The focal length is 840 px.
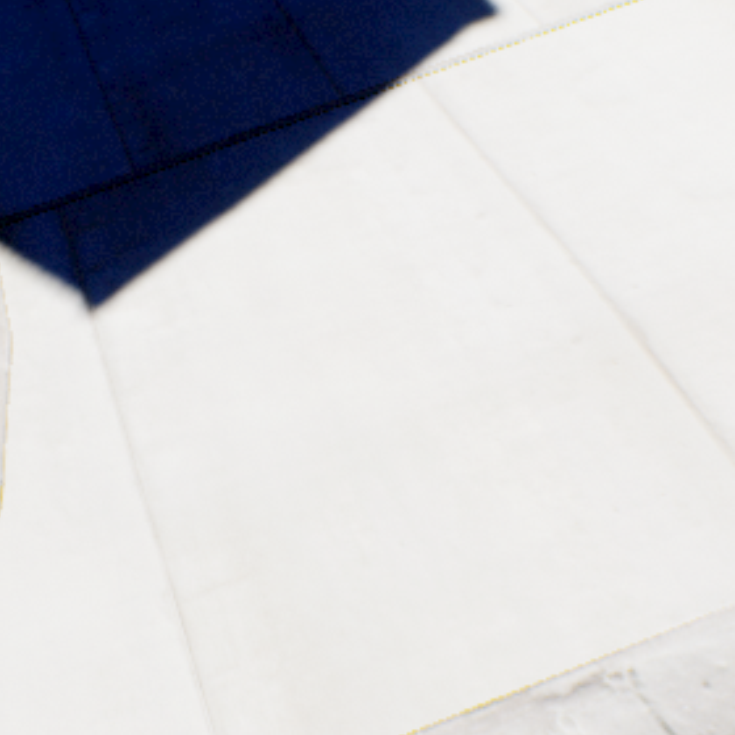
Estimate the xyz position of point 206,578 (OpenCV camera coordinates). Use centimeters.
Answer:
(-63, 80, 314)

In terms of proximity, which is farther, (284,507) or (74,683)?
(284,507)

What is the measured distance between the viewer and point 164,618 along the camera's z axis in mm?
3058

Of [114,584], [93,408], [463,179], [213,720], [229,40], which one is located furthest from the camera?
[229,40]

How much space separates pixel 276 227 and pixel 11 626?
2.21 m

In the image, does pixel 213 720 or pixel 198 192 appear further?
pixel 198 192

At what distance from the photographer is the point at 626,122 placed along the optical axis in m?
4.44

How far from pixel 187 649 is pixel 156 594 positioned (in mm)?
247

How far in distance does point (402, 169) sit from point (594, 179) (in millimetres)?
925

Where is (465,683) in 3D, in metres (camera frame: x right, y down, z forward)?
(0.31, 1.06, 2.92)

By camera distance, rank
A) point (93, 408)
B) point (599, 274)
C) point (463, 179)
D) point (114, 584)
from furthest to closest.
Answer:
point (463, 179) → point (599, 274) → point (93, 408) → point (114, 584)

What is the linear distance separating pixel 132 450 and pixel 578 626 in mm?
1836

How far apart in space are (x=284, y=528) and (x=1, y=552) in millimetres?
1146

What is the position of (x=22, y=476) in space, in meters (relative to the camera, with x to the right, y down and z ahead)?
(-1.47, 0.46, 3.40)

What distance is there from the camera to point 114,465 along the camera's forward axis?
11.2 feet

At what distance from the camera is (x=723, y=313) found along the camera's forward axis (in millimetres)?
3698

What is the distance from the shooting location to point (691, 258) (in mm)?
3866

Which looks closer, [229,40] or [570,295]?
[570,295]

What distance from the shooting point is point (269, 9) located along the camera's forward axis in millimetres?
5322

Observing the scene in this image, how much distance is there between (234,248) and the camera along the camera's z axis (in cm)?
410

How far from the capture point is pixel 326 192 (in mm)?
4299

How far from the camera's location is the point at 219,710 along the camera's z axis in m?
2.88

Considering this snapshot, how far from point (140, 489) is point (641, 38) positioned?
3.69m
